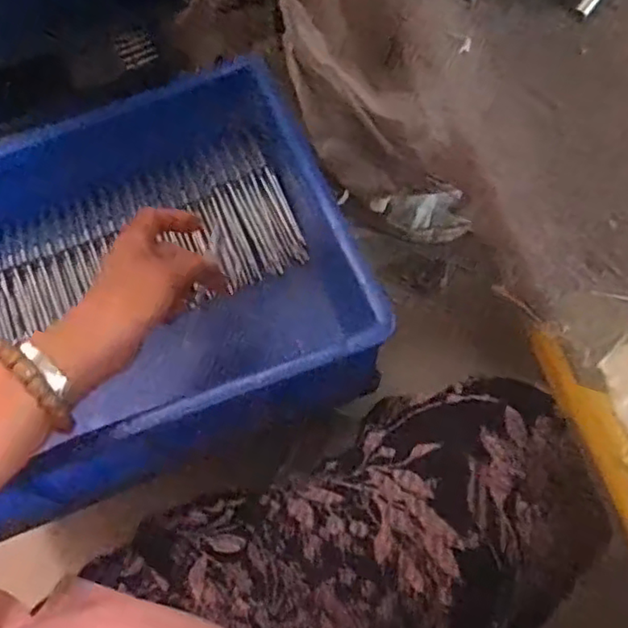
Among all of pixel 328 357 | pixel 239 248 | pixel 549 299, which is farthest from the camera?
pixel 239 248

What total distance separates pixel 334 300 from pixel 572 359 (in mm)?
359

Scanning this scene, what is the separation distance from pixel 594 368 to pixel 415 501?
7.27 inches

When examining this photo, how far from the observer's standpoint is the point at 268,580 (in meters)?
0.427

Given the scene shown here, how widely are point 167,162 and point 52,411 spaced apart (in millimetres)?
307

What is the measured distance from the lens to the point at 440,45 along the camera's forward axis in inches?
13.29

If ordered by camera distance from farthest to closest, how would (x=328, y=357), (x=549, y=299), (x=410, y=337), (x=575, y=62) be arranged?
(x=410, y=337) → (x=328, y=357) → (x=575, y=62) → (x=549, y=299)

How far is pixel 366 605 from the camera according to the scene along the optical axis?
41.5cm

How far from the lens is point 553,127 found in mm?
330

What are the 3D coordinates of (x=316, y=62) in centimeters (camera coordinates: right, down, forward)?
(0.2, -29.8, 74.2)

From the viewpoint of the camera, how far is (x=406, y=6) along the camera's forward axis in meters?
0.352

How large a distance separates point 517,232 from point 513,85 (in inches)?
3.32

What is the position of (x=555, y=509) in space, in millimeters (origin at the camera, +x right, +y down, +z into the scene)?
(158, 128, 439)

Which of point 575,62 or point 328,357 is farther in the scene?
point 328,357

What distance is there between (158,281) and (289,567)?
21.2cm

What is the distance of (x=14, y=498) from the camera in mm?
466

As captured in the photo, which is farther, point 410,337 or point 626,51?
point 410,337

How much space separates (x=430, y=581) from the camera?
421mm

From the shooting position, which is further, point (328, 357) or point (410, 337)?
point (410, 337)

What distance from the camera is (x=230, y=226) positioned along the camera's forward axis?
0.629 meters

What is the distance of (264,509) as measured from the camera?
1.523 feet

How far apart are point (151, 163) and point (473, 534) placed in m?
0.436

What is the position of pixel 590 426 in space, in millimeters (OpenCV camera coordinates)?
(122, 49, 294)
